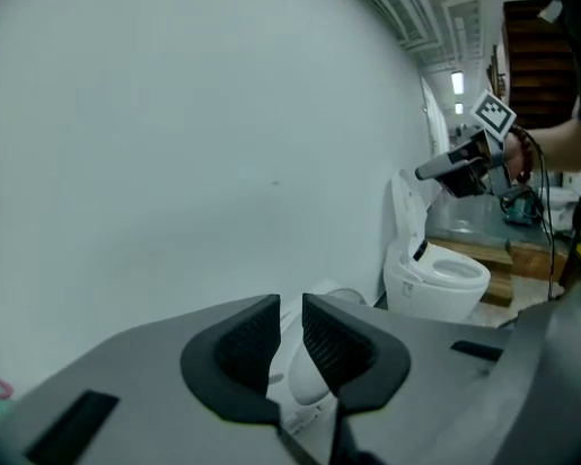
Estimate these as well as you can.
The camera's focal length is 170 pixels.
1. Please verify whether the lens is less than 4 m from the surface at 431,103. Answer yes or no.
yes
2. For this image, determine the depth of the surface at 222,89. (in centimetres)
Around 35 cm.
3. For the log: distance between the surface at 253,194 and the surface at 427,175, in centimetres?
approx 41 cm
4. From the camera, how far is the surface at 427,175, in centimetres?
The depth is 22 cm.
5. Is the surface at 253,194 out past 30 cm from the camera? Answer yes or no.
yes
